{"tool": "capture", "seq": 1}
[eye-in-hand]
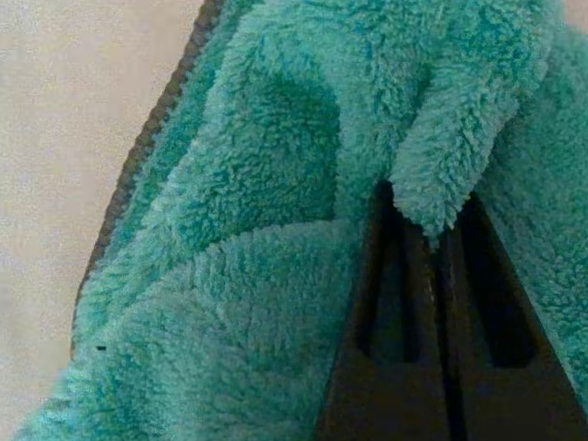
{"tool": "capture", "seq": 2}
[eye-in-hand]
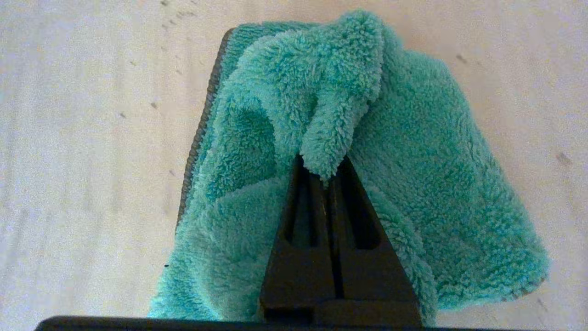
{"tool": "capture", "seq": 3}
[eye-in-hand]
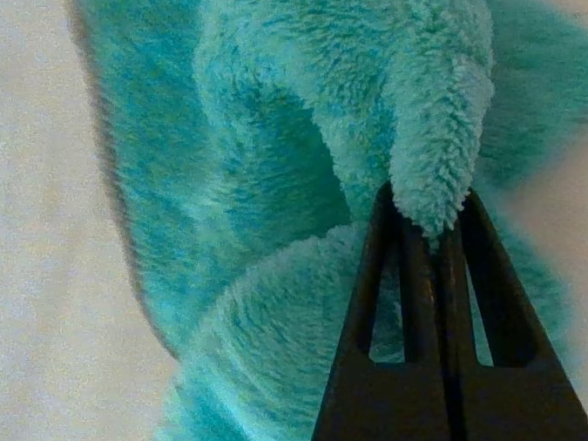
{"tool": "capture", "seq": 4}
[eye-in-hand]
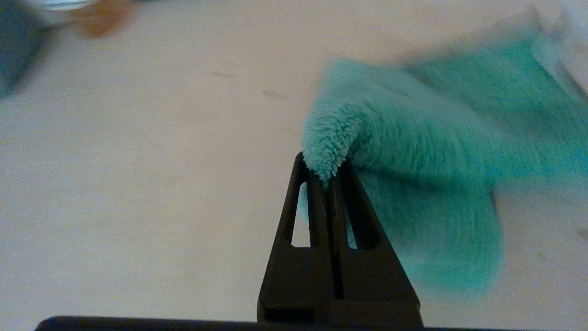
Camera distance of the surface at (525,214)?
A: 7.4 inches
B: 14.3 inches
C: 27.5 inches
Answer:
A: 7.4 inches
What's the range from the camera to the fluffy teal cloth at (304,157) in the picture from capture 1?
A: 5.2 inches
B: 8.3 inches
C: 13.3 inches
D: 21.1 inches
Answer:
A: 5.2 inches
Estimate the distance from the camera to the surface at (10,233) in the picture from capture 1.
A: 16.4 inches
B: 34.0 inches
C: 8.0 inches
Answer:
C: 8.0 inches
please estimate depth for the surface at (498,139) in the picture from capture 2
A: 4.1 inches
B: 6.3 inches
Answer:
B: 6.3 inches
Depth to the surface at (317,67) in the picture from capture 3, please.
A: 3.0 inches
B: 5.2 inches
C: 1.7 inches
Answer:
B: 5.2 inches
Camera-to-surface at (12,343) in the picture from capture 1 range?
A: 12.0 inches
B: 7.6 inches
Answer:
B: 7.6 inches
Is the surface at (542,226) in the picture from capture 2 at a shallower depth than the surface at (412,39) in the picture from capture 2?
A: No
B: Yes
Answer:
B: Yes
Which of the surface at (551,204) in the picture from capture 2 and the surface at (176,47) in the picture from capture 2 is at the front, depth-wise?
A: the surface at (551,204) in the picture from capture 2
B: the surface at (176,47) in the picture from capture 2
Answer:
A: the surface at (551,204) in the picture from capture 2
